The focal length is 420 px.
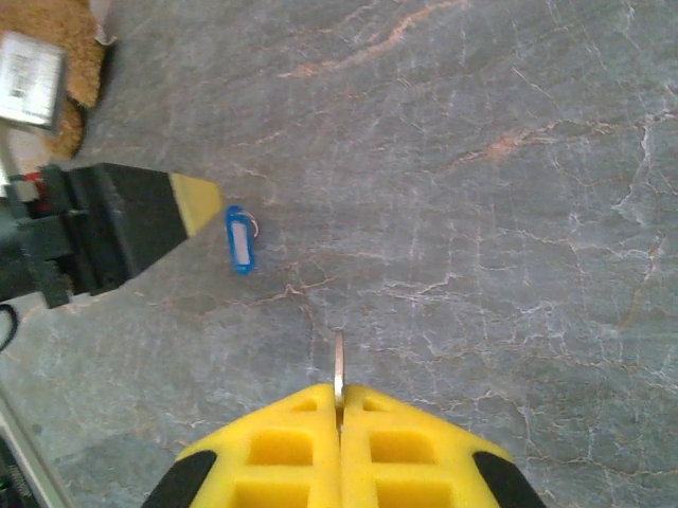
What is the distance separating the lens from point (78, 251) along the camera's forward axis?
19.8 centimetres

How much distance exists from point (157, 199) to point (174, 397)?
0.549ft

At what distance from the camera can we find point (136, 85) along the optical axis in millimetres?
438

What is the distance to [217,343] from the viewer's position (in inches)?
11.53

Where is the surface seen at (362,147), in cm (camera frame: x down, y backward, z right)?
(-6.5, -26.2, 1.2)

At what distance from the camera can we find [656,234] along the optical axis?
0.172 meters

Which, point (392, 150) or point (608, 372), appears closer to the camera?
point (608, 372)

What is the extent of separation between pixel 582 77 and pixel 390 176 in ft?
0.354

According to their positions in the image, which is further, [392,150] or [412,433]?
[392,150]

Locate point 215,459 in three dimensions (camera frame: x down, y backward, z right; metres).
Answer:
(0.032, -0.063, -0.020)

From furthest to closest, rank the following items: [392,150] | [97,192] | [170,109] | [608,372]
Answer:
1. [170,109]
2. [392,150]
3. [97,192]
4. [608,372]

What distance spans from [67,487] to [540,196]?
43.3 cm

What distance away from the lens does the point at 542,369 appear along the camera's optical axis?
0.602 ft

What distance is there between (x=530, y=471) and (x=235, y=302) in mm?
203

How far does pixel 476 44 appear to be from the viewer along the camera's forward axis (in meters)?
0.235

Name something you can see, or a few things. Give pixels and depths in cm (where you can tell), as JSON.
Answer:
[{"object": "thin pale key", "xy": [339, 364]}, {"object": "grey marbled bench", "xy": [477, 211], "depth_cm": 21.4}, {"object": "blue keyring", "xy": [242, 238]}]

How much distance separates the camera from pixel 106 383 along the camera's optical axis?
354 millimetres

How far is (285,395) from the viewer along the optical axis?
0.253 m
